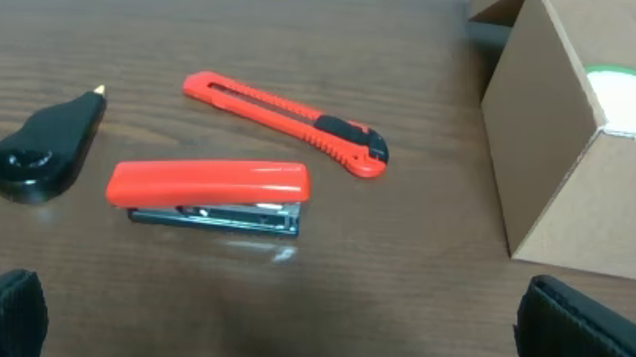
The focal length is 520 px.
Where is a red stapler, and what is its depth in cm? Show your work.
Position in the image: (241, 196)
Endpoints: (110, 183), (304, 200)
Size in the image = sqrt((304 - 110)**2 + (200 - 183)**2) = 195 px
True size ~ 9.9 cm
Distance = focal length * true size / size in the image = 520 * 9.9 / 195 = 26.4 cm
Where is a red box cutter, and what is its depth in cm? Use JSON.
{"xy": [344, 138], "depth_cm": 32.0}
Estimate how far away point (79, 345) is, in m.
0.228
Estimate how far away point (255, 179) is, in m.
0.255
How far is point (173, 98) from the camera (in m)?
0.356
